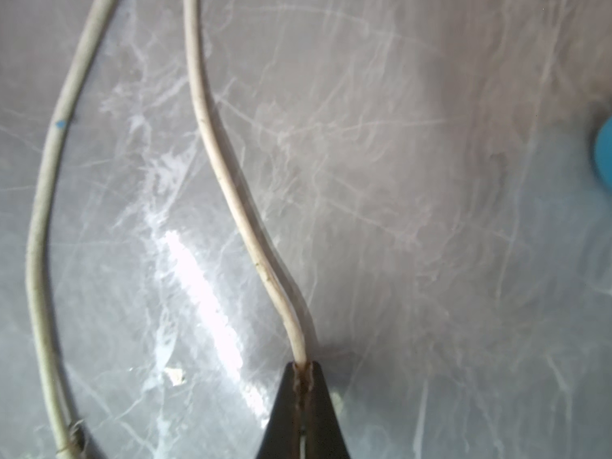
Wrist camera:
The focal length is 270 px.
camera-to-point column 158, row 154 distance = 9.0 cm
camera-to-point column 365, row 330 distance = 9.6 cm
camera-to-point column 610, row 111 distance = 8.2 cm
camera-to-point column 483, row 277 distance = 9.1 cm
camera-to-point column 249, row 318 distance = 9.8 cm
